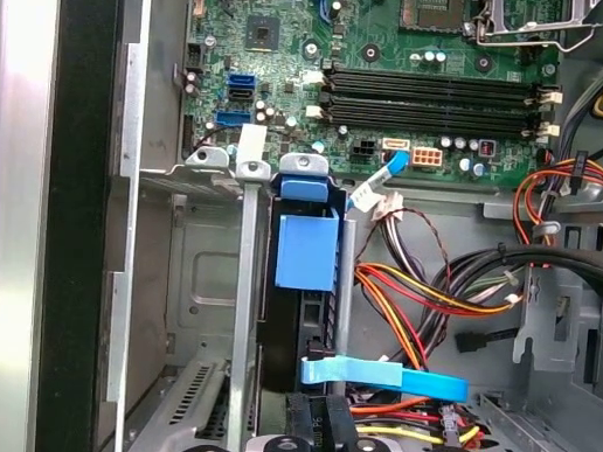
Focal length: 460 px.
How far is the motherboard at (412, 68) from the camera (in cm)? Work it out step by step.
Actual size ≈ 24.2 cm
Edges: (185, 68), (556, 68)
Size in pixels = 556 - 185 = 371 px
Distance = focal length × actual size / size in pixels = 460 × 24.2 / 371 = 30.0 cm
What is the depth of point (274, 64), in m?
0.30
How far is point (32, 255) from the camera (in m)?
0.32
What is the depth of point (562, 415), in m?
0.28
